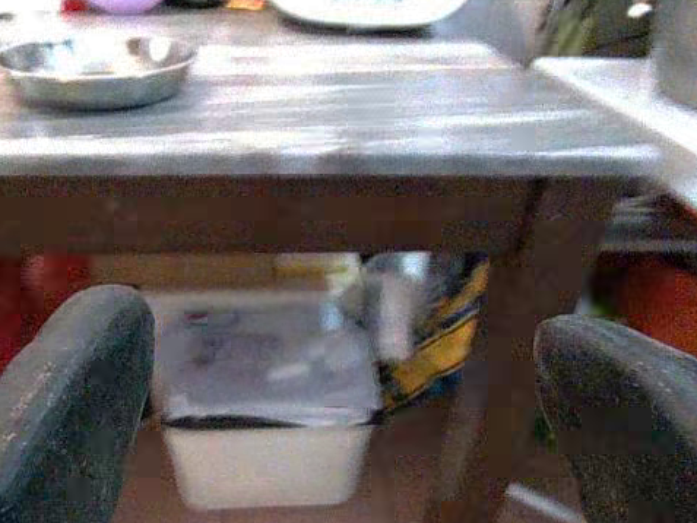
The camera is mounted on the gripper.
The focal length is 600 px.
The spot at (424,289) is how far from the spot at (177,384), in centimetres? 40.9
Calculate the distance from the spot at (40,453) to the spot at (478,203). Give it in centimetres. 40.8
I need to know which is nearer the camera, the spot at (599,228) or the spot at (459,149). spot at (459,149)
Given the spot at (177,384) and the spot at (478,203), return the one closer to the camera. spot at (478,203)
closest to cam between the spot at (424,289) and the spot at (40,453)? spot at (40,453)
depth from camera for the spot at (294,130)
Give it in centimetres. 40.8
